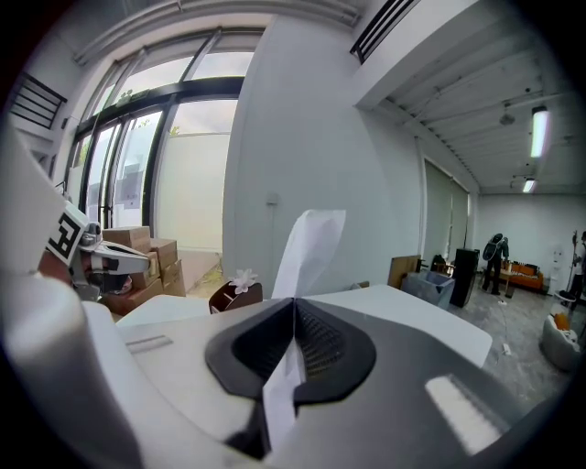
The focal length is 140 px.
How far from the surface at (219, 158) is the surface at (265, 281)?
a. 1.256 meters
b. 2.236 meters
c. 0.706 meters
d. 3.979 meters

a

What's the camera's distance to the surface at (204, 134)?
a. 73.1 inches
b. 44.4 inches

b

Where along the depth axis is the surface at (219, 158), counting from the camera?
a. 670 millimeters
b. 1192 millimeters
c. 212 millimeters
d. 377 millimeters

b

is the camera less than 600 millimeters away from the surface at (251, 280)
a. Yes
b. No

a

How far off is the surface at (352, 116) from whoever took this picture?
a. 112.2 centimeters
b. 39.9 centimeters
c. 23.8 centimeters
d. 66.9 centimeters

a

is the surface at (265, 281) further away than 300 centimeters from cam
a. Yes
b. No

b

